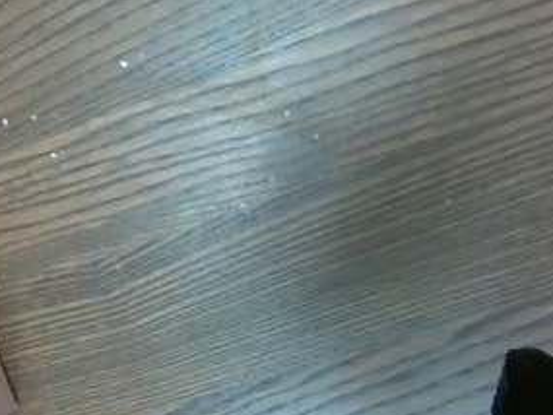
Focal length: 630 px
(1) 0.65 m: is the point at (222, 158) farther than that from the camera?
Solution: No.
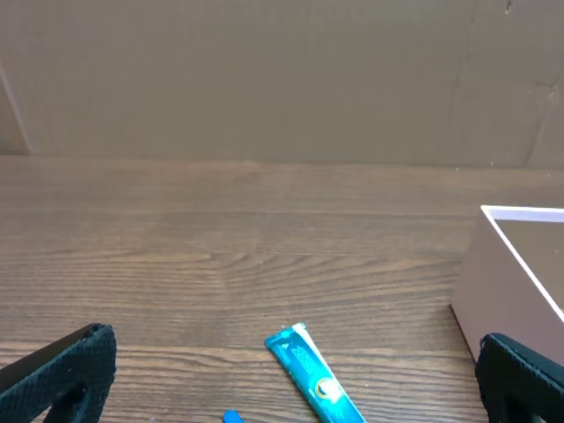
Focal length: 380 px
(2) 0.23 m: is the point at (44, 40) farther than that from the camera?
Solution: Yes.
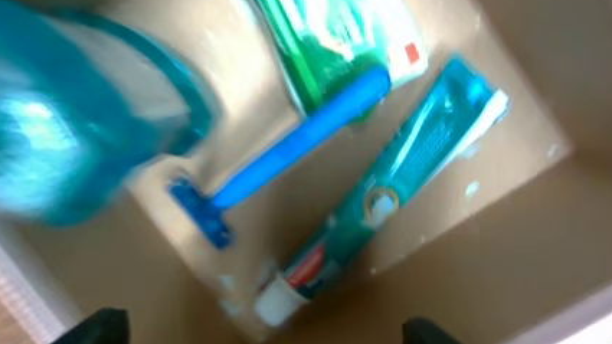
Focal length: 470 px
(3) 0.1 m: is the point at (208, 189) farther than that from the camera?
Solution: Yes.
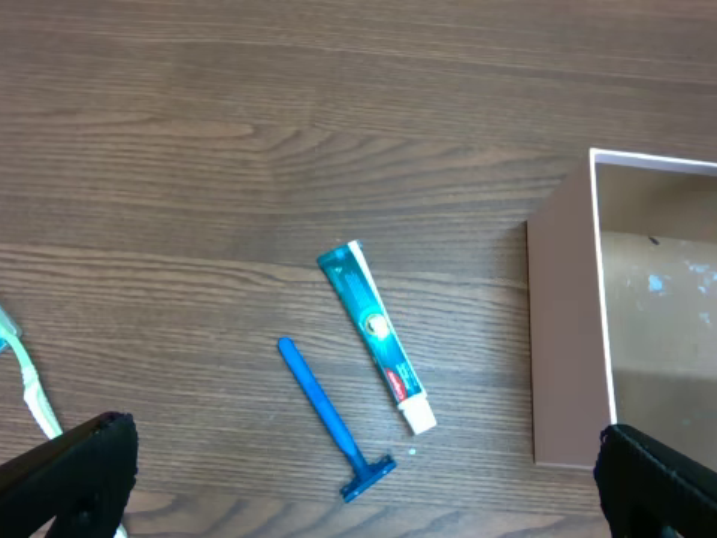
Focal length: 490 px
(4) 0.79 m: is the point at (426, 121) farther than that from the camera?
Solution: No.
